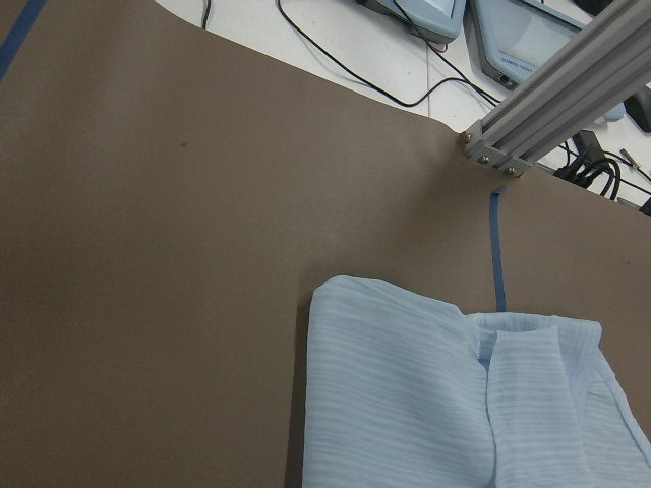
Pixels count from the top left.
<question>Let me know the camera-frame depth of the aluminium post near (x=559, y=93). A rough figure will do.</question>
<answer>It's 38 centimeters away.</answer>
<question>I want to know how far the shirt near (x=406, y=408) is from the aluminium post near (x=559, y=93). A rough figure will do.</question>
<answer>roughly 27 centimeters</answer>
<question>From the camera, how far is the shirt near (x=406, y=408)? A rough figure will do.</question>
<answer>The camera is 31 centimeters from the shirt near (x=406, y=408).</answer>
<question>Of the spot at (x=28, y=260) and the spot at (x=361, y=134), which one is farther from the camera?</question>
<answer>The spot at (x=361, y=134) is the farther one.</answer>
